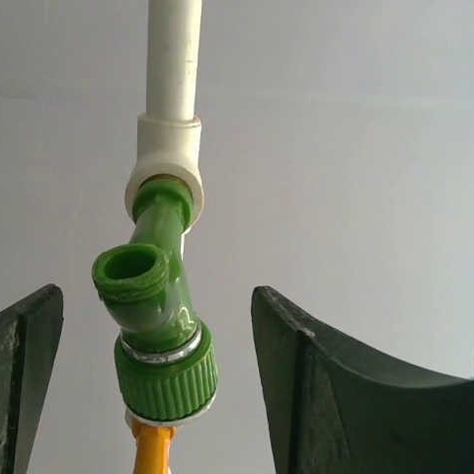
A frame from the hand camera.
[request] How far left or right of the fingertips is the ribbed green knob at (169, 390)? In centimeters, please. Tell me briefly.
[reply] 0.5 centimeters right.
[request] Say the depth of the ribbed green knob at (169, 390). In centimeters, please. Tell me briefly.
[reply] Roughly 14.7 centimeters.
